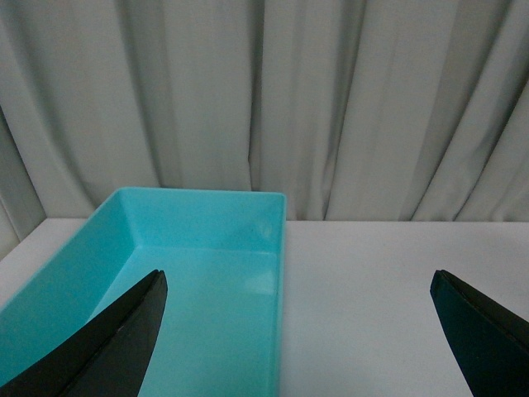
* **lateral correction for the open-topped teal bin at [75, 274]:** Left
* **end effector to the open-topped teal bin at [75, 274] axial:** 20.5cm
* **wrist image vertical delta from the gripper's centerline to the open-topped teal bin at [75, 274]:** Down by 18.6cm
